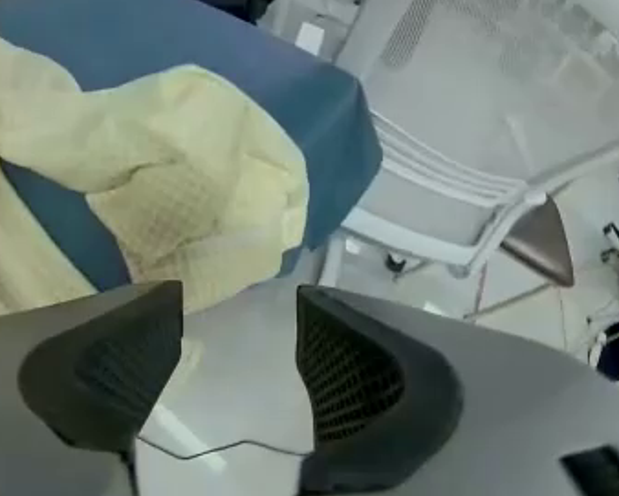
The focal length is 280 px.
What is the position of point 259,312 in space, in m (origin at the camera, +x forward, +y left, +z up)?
(0.819, 0.138, -0.187)

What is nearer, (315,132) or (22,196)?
(22,196)

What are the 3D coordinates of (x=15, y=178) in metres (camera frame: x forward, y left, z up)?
(0.130, 0.213, 0.033)

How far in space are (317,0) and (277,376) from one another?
2.870 metres

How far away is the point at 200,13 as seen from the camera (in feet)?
0.895

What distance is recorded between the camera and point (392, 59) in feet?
0.903

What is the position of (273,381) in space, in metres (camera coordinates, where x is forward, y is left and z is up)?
(0.778, 0.084, -0.369)

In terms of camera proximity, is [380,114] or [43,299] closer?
[43,299]

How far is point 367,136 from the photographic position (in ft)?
1.187

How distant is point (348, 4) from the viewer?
2.106 metres

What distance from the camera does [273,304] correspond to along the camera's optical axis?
84.1 cm

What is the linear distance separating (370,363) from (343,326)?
1.5 centimetres

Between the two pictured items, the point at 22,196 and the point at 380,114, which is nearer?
the point at 22,196

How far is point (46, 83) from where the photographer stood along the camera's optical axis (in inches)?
5.94

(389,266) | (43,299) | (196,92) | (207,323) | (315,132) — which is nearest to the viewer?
(43,299)

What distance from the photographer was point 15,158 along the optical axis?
12.2 cm

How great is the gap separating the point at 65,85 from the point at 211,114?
6.90 inches

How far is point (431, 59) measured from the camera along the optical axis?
0.259 metres

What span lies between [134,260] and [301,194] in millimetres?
140

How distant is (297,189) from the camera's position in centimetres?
22.7

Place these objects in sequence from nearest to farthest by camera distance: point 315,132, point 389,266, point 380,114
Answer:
point 315,132, point 380,114, point 389,266

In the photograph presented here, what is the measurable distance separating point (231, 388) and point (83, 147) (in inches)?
29.66

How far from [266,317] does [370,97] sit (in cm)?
65.9
